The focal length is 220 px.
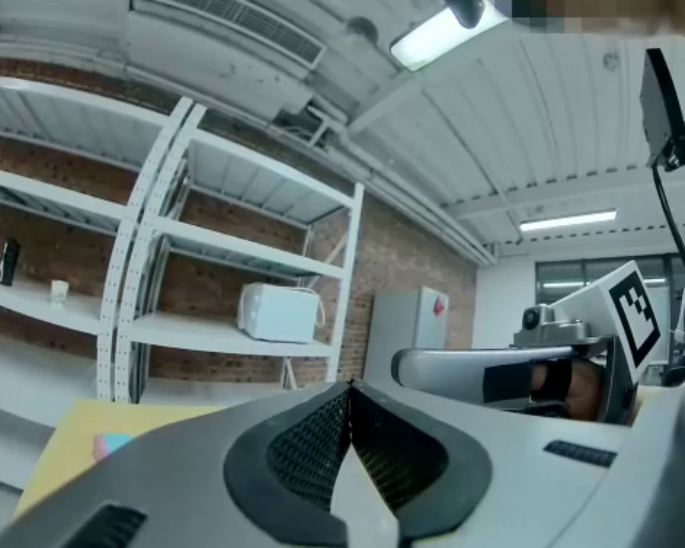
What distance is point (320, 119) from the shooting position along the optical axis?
4.705ft

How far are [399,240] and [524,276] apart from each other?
284.5 centimetres

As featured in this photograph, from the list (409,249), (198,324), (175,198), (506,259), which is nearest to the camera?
(198,324)

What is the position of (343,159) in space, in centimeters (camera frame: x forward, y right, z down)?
(175.7, 1.2, -98.3)

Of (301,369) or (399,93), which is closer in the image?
(399,93)

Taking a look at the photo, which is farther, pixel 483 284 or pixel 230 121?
pixel 483 284

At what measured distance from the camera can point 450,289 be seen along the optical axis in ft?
10.881

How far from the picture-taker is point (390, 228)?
2.512 m

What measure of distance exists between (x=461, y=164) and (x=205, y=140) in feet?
7.740

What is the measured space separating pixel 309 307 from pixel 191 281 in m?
0.852

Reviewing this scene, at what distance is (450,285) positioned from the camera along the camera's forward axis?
10.916 feet

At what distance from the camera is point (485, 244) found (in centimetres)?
382.8

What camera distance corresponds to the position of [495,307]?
3.678m

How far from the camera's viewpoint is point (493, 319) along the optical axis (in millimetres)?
3638

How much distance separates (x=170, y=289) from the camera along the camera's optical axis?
3.924 ft

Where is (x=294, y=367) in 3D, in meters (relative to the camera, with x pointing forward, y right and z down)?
(1.699, -0.390, 0.760)

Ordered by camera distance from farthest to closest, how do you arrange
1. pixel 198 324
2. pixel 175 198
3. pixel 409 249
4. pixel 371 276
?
1. pixel 409 249
2. pixel 371 276
3. pixel 175 198
4. pixel 198 324

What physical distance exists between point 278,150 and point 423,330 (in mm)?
1958

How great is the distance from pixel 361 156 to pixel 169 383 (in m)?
2.127

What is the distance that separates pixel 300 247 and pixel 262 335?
3.154 feet

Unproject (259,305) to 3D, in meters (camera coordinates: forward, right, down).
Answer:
(0.933, -0.365, 0.142)

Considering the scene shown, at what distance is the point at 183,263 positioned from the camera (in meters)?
1.252

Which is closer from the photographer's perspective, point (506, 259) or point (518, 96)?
point (518, 96)
